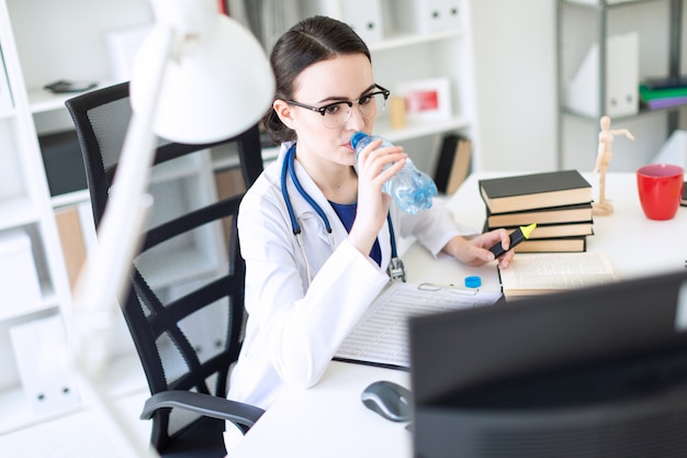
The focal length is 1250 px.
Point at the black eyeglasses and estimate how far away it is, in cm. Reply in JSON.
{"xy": [347, 107], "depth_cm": 202.7}
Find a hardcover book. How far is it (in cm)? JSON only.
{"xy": [535, 191], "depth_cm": 220.3}
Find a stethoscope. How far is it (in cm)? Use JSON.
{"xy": [295, 226], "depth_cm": 204.8}
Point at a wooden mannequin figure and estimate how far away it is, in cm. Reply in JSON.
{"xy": [605, 162], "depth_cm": 231.5}
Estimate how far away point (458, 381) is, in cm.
134.6
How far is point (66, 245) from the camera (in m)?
3.017
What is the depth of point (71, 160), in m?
2.979
